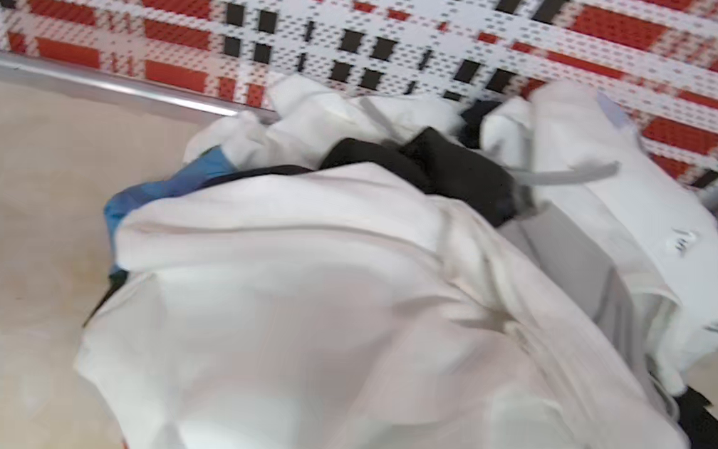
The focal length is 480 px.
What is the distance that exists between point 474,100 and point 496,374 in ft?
1.142

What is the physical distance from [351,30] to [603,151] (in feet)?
0.725

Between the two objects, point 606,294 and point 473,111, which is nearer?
point 606,294

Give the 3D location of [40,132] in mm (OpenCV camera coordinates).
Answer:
(-290, -81, 388)

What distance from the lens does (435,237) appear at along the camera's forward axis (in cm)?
26.7

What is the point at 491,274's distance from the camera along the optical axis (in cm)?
25.7

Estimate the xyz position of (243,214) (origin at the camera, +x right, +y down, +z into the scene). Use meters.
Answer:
(-0.065, -0.006, 0.264)

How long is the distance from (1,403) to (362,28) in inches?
16.23

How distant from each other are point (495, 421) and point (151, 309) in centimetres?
17.3

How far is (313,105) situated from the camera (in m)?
0.452

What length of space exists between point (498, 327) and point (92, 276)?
0.939 ft

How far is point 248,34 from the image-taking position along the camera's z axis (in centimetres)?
46.1

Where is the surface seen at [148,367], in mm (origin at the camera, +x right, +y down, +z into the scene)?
(-114, 73, 239)

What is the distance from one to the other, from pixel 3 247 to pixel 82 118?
142 millimetres

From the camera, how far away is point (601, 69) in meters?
0.485

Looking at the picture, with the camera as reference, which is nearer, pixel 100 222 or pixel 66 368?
pixel 66 368

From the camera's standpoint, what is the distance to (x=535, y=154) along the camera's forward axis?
413 millimetres

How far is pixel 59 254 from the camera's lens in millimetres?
337

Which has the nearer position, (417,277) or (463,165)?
(417,277)

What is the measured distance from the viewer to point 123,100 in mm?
446

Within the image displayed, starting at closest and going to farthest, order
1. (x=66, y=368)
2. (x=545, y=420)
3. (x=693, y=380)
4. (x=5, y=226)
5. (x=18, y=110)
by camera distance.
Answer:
(x=545, y=420)
(x=66, y=368)
(x=5, y=226)
(x=18, y=110)
(x=693, y=380)

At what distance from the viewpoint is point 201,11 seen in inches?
17.27

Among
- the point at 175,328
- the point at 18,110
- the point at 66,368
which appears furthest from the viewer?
the point at 18,110
